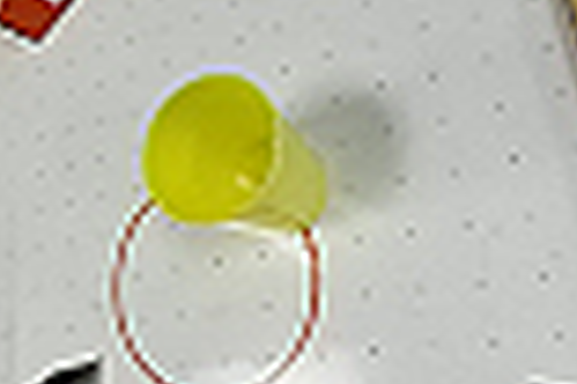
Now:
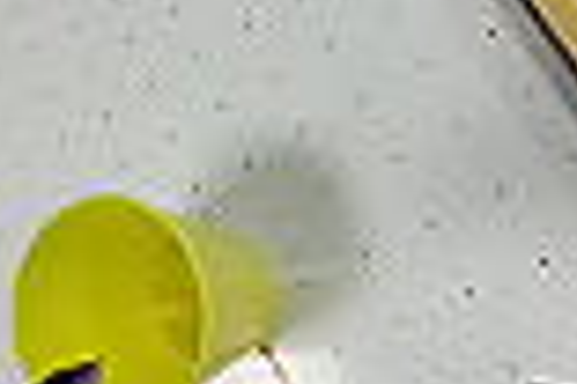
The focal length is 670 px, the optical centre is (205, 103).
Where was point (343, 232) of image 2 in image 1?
[390, 164]
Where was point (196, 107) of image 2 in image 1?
[307, 51]
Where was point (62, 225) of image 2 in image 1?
[197, 90]
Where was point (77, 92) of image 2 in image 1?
[221, 20]
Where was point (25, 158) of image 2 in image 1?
[169, 59]
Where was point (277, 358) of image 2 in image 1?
[313, 237]
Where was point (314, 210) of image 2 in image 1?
[373, 143]
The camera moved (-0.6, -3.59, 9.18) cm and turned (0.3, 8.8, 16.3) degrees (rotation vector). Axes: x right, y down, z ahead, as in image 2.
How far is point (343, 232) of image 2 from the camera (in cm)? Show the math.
Same point in image 1: (390, 164)
Lens distortion: small
Corrected for the turn = (390, 164) rotated by (-0.3, -8.8, -16.3) degrees = (294, 127)
Parallax in y = 127 - 232 = -105 px
Pixels from centre = 127 - 103 = 24 px
Depth = (focal length × move down - pixels from centre × move ahead) / parallax = (670 × (-3.59) - 24 × 9.18) / (-105) = (-2405.3 - 220.32) / (-105) = -2625.62 / (-105) = 25.0 cm
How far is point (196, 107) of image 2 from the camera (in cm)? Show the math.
Same point in image 1: (307, 51)
Lens distortion: small
Corrected for the turn = (307, 51) rotated by (-0.3, -8.8, -16.3) degrees = (187, 43)
Parallax in y = 43 - 107 = -64 px
Pixels from centre = 43 - 103 = -60 px
Depth = (focal length × move down - pixels from centre × move ahead) / parallax = (670 × (-3.59) - (-60) × 9.18) / (-64) = (-2405.3 - (-550.8)) / (-64) = -1854.5 / (-64) = 29.0 cm
